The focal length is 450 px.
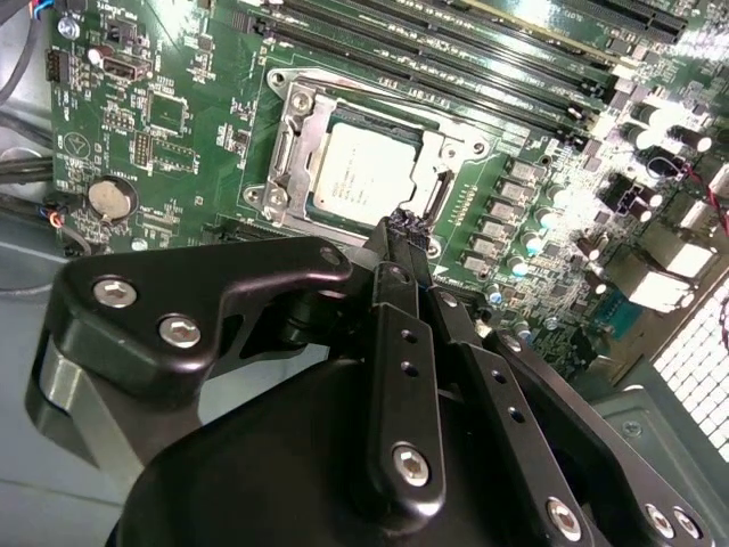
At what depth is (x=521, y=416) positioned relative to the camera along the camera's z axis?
0.085 m

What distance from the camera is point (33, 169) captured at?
227mm

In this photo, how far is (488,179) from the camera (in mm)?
214

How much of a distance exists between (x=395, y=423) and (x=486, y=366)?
0.112ft

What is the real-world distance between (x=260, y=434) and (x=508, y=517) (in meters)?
0.039

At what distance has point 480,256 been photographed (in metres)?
0.229

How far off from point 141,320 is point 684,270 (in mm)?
225

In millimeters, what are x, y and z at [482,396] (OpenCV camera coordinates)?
(23, 24, 86)

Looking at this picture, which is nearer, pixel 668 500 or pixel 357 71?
pixel 668 500

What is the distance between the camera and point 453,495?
70mm

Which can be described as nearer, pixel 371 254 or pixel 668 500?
pixel 668 500

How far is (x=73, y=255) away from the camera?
23.3 cm

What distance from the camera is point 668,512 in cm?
8.0

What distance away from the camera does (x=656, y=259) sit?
0.211 meters

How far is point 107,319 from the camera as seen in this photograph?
6.6 cm

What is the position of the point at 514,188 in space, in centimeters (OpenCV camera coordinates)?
(7.0, -3.8, 20.9)

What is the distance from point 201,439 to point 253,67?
17.1 cm

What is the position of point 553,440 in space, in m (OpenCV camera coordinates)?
(0.042, 0.037, 0.099)

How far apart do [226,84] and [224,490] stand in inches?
7.13

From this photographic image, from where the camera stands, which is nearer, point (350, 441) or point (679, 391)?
point (350, 441)

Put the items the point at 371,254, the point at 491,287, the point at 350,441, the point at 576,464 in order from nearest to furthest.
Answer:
the point at 350,441 < the point at 576,464 < the point at 371,254 < the point at 491,287

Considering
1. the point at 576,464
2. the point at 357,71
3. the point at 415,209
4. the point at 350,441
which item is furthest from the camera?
the point at 415,209

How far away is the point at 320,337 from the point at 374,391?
0.038m
